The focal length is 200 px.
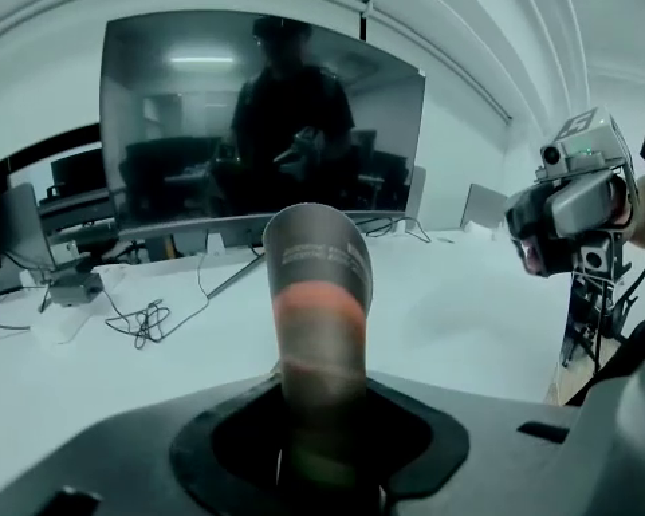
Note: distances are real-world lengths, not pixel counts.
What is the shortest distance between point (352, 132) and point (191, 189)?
0.31m

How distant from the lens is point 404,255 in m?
0.56

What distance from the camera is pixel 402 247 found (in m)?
0.62

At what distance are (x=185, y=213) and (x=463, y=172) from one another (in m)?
1.65

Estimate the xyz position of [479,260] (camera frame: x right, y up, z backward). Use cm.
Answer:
(52.5, -0.1, -58.8)

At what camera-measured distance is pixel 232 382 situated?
17.9 centimetres

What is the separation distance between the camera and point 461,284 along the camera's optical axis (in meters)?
0.42

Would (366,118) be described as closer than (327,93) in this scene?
No

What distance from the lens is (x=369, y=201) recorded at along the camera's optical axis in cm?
45.2

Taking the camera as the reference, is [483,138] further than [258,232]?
Yes

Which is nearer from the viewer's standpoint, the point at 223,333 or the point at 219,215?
the point at 223,333

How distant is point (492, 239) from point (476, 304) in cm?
86.7

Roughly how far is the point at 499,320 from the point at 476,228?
855mm

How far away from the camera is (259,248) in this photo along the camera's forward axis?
49.5 cm

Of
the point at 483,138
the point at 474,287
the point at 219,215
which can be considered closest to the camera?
the point at 219,215

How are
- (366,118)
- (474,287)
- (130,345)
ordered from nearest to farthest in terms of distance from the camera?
(130,345) → (366,118) → (474,287)

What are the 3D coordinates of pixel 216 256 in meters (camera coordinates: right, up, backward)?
(-0.258, 0.006, -0.459)

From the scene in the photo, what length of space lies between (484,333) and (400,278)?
0.20 metres

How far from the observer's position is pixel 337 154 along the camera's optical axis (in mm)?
372

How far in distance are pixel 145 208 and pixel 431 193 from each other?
1352mm

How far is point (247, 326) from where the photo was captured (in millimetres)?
262

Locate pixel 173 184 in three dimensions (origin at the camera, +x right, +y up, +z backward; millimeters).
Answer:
(-233, 121, -269)

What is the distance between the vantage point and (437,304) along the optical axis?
1.123ft
